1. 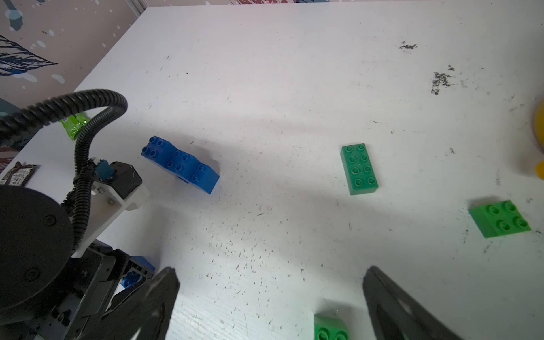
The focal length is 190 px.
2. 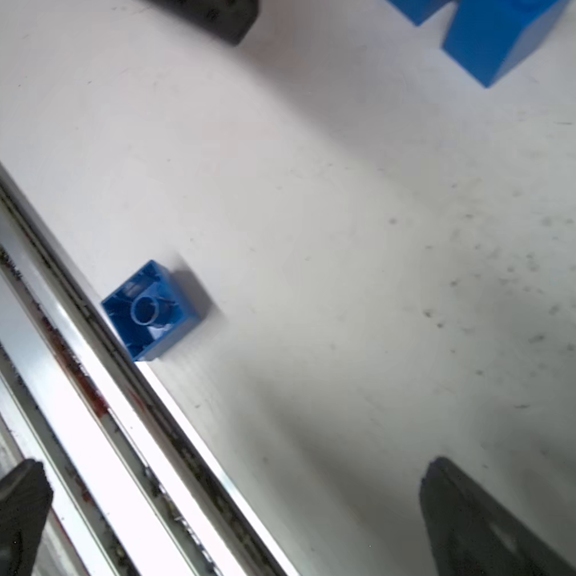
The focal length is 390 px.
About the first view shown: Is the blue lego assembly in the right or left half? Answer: Left
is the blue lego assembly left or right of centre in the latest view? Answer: Left
